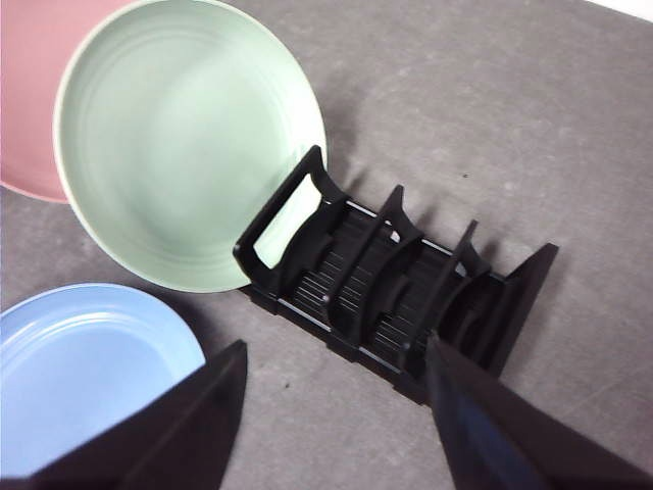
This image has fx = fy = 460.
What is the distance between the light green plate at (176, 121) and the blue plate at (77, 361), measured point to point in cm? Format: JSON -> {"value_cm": 19.1}
